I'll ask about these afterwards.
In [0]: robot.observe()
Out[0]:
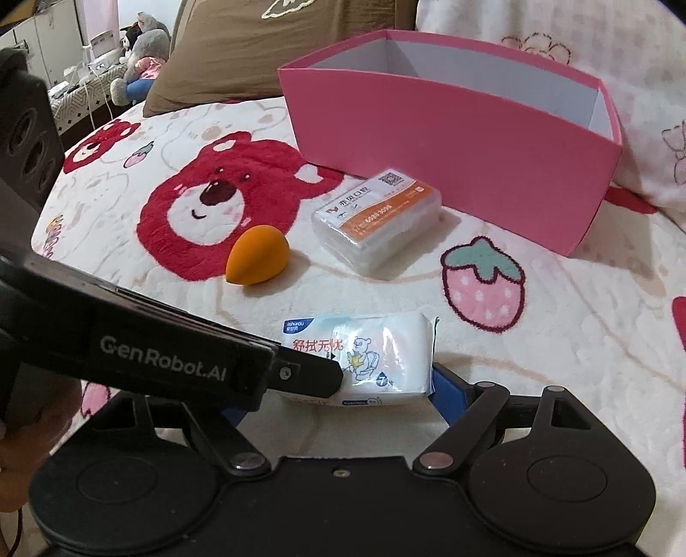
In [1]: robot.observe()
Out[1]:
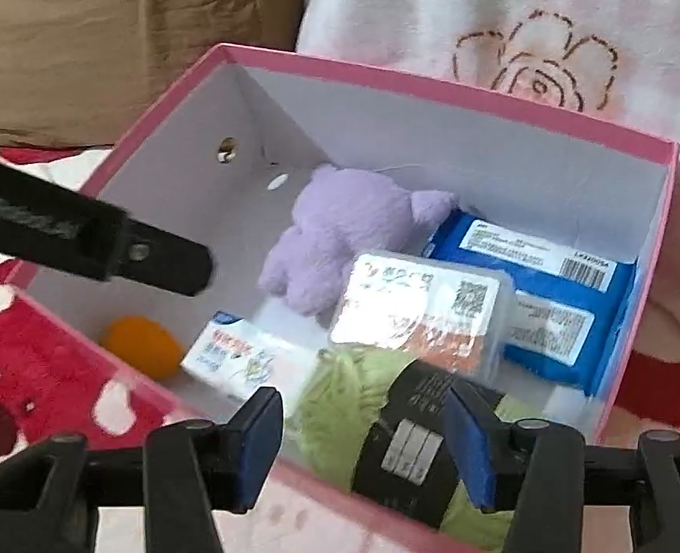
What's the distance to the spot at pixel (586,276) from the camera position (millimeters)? That's 296 mm.
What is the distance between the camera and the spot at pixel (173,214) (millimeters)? Depth: 376 mm.
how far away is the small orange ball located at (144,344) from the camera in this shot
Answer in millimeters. That's 337 mm.
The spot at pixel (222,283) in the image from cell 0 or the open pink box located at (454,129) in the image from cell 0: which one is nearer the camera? Looks like the open pink box located at (454,129) in the image from cell 0.
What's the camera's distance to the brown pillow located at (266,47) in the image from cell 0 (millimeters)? 410 mm.
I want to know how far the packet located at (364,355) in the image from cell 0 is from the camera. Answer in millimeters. 135 mm, roughly.
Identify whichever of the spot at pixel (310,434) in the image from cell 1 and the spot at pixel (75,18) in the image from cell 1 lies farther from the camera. The spot at pixel (75,18) in the image from cell 1 sits farther back.
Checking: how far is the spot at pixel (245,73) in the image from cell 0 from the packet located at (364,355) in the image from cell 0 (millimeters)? Close to 553 mm.
